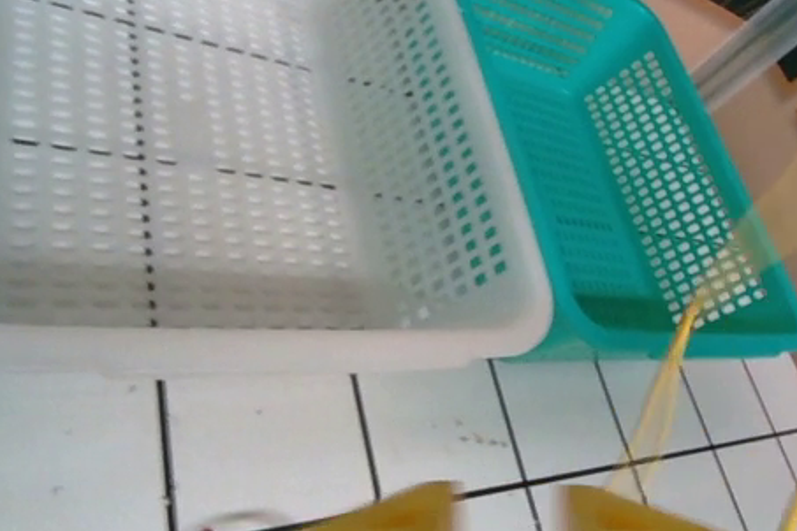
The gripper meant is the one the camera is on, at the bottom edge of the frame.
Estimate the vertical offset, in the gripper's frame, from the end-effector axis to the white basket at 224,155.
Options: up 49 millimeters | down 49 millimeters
down 49 millimeters
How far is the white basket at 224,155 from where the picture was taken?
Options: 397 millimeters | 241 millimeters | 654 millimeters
397 millimeters
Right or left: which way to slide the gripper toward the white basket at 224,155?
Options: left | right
left
